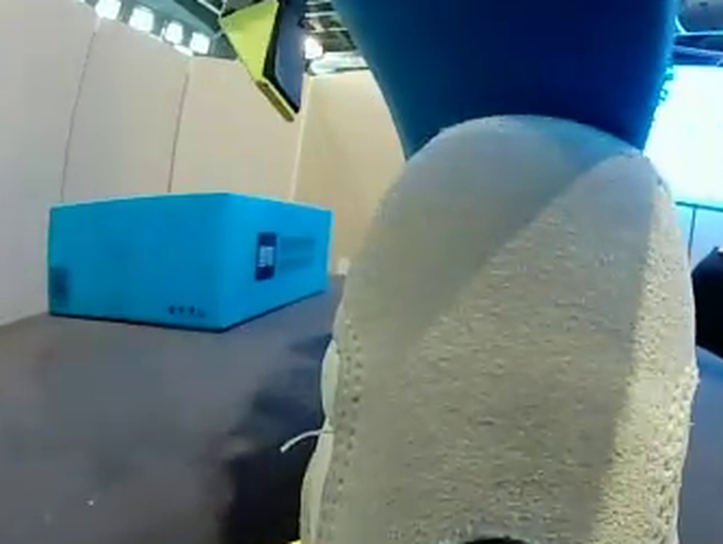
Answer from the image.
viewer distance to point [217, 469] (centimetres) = 19
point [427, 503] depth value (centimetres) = 6
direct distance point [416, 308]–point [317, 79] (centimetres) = 309
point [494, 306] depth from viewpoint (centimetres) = 7
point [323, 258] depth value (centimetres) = 77
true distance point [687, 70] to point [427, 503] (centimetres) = 215
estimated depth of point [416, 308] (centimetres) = 7
